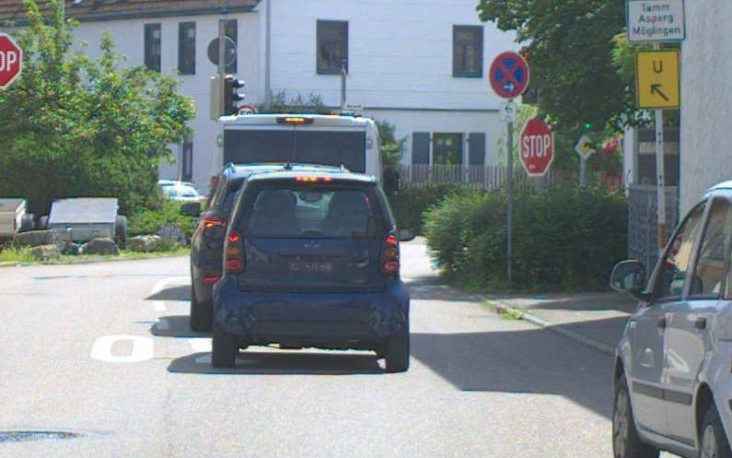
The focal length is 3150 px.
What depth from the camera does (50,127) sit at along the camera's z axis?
58.5 metres

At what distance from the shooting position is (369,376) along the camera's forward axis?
2371 cm

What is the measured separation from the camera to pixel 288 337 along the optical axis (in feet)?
80.1

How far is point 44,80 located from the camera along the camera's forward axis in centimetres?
5116

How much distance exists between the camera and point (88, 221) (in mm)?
54977

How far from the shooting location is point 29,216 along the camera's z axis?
55.0 meters

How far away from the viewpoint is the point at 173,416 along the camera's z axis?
62.9ft

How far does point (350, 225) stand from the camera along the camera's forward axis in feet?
79.5

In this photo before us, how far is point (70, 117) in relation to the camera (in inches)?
2291
